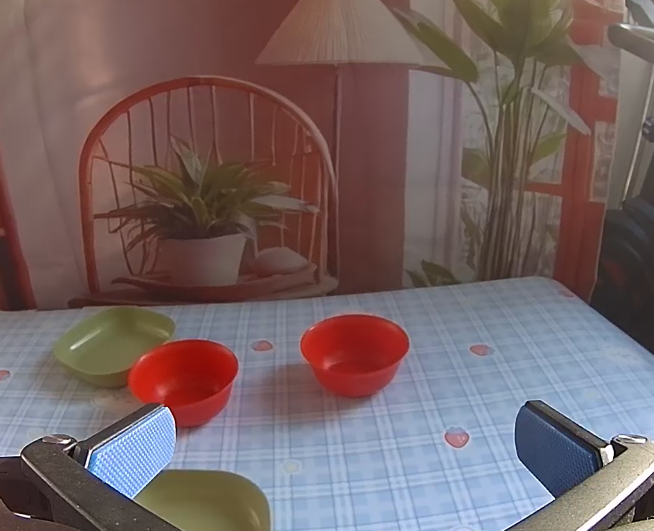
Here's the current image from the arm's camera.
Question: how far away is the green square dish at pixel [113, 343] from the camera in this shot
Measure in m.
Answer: 0.645 m

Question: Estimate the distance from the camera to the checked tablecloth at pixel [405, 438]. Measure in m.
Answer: 0.487 m

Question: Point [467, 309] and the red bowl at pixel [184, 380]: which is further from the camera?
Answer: Point [467, 309]

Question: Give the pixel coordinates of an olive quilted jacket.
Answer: Olive quilted jacket not found

